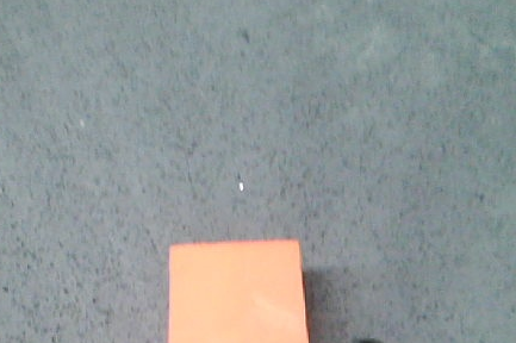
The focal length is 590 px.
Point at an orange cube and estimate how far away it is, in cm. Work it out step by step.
Position in the image: (237, 335)
Edge pixels: (168, 330), (307, 328)
Apparent span = √((307 − 168)² + (330 − 328)²) = 139 px
Real span ≈ 5.8 cm
Depth = focal length × real span / apparent span = 590 × 5.8 / 139 = 24.6 cm
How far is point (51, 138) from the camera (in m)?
0.393
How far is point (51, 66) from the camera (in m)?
0.433
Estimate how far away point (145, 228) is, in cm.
34.8
